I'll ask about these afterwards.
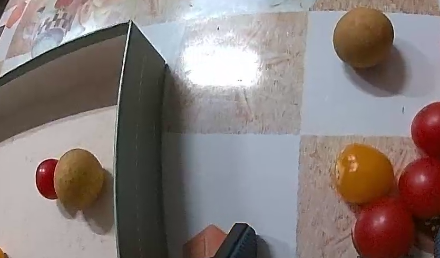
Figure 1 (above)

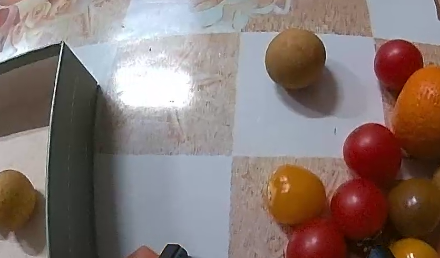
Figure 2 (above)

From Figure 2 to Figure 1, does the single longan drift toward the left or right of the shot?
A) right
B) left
A
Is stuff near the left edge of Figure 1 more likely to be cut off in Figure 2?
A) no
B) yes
B
